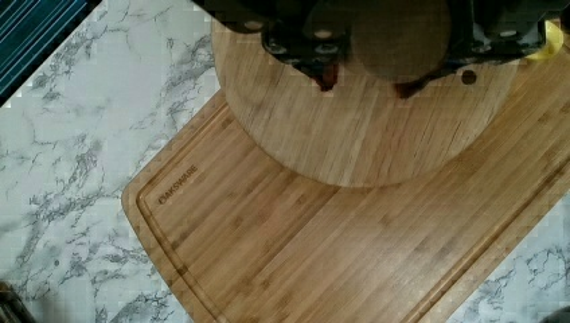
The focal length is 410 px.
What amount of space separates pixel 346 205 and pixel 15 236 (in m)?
0.369

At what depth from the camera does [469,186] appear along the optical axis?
363 mm

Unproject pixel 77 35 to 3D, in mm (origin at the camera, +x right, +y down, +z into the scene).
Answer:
(-260, -147, 505)

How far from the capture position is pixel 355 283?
1.181 feet

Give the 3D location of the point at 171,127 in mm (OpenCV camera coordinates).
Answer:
(-130, -32, 449)

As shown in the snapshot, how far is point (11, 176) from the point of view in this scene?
0.481 m

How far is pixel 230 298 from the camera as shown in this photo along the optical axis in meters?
0.378

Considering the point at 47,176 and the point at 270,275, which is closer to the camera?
the point at 270,275

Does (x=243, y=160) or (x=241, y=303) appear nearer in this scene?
(x=241, y=303)

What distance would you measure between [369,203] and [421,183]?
0.162 feet

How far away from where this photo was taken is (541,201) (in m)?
0.353

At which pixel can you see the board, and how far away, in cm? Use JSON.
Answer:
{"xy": [289, 256], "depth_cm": 37.6}

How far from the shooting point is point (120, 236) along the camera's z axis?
0.432m

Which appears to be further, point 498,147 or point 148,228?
point 148,228

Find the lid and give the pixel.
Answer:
(401, 41)

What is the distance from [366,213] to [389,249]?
0.036 meters

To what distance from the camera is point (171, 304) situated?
1.328ft

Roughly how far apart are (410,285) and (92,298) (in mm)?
315

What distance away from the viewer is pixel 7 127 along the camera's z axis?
1.635 ft
